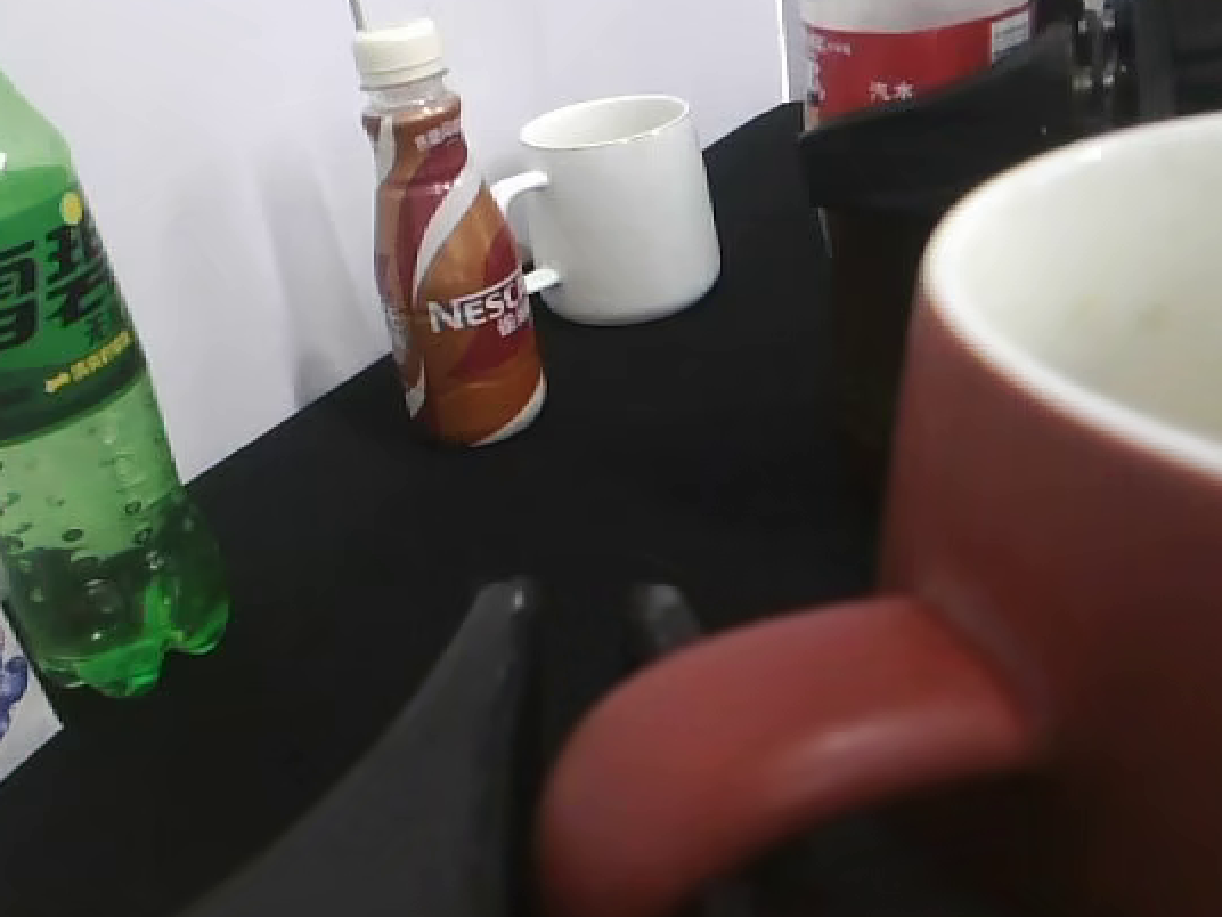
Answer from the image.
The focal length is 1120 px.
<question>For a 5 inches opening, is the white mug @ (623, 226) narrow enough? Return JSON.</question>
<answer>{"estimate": true}</answer>
